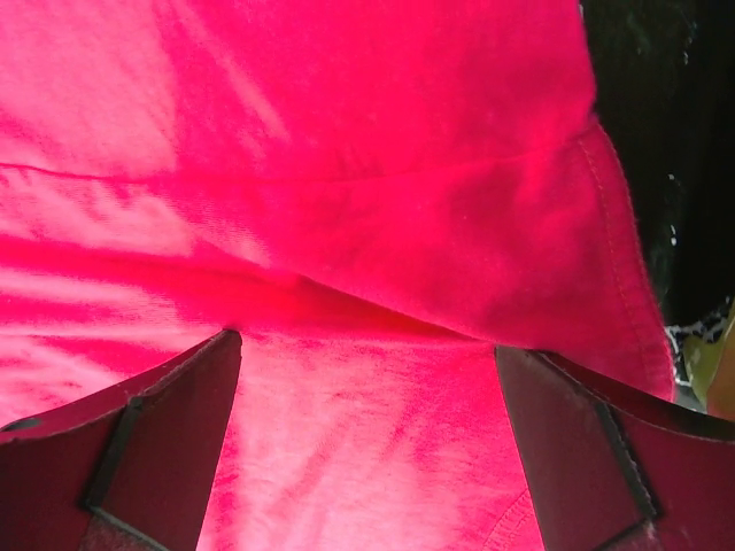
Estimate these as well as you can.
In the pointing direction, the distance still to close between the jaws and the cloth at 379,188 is 2 centimetres.
